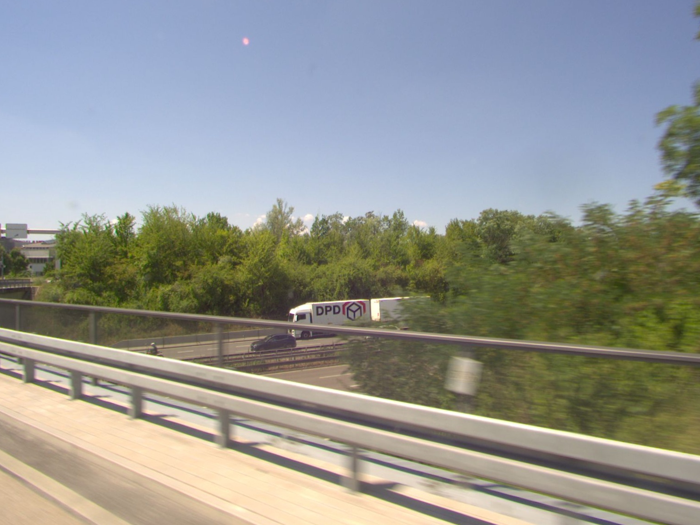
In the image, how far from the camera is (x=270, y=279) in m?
57.5

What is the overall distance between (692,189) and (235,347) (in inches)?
380

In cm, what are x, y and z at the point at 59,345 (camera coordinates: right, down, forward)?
(-334, 92, 519)

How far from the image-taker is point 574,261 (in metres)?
8.89

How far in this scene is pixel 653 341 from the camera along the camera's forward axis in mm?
6162

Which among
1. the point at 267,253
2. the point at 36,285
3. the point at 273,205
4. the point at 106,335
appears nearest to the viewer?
the point at 106,335

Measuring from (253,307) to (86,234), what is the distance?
869 inches

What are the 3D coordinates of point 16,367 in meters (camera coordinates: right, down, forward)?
(-5.25, 1.59, 7.12)

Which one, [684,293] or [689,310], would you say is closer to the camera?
[689,310]

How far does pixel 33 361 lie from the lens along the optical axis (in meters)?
6.05

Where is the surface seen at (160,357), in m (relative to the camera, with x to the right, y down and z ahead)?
(-2.07, 1.00, 4.94)

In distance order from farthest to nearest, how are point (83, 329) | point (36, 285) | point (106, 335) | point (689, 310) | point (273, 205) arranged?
point (273, 205), point (36, 285), point (689, 310), point (83, 329), point (106, 335)

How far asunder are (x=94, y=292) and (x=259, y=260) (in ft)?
64.4

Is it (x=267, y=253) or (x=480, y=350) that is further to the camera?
(x=267, y=253)

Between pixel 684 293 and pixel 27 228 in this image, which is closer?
pixel 684 293

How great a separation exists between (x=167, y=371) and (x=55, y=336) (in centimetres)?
3054

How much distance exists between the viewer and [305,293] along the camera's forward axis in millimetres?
58971

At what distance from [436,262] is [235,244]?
31.2 m

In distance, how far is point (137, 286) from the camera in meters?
55.2

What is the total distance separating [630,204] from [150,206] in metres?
60.7

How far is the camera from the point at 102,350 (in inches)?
183

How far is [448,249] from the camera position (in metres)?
73.2

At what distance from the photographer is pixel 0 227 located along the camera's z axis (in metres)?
64.5
